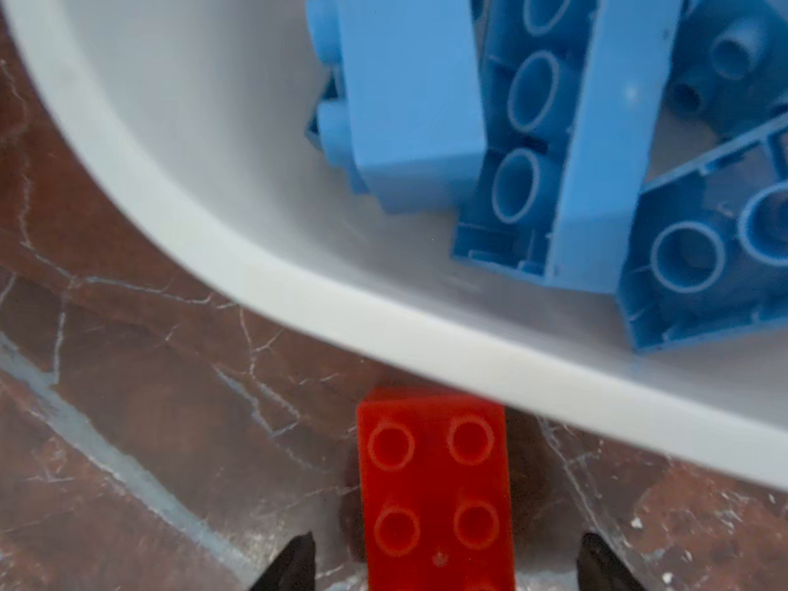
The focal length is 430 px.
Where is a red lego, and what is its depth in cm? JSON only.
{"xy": [432, 437], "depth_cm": 9.1}
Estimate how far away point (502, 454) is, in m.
0.09
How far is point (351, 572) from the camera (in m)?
0.11
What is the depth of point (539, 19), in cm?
8.0
